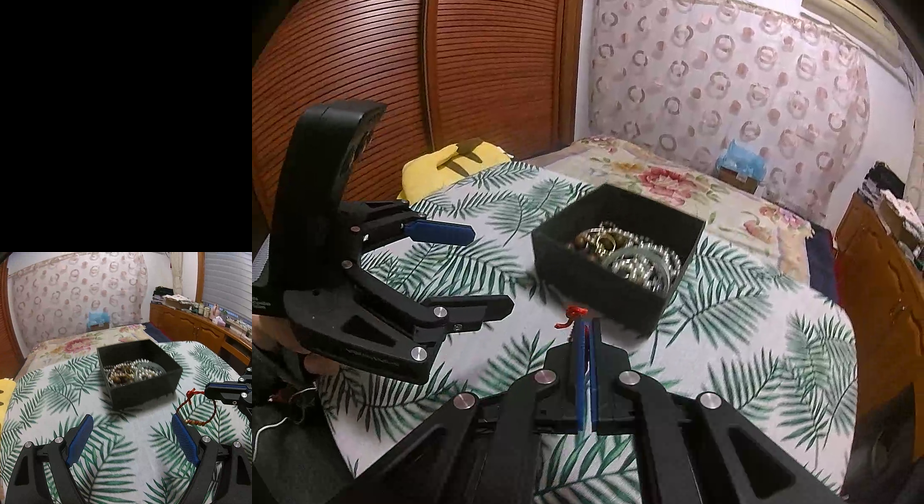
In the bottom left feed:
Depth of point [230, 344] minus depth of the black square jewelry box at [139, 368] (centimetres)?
Point [230, 344] sits 60.1 cm further back.

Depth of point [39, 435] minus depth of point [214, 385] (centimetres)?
Point [39, 435] sits 4.7 cm further back.

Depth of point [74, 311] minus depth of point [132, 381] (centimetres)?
Point [74, 311] sits 138.4 cm further back.

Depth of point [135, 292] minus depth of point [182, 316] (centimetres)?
Point [135, 292] sits 33.0 cm further back.

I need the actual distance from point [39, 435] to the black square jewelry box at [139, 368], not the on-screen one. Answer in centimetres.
Approximately 23.4 cm.

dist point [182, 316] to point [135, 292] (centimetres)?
93.9 cm or so.

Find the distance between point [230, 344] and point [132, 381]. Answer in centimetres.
Straight line: 127.6 cm.

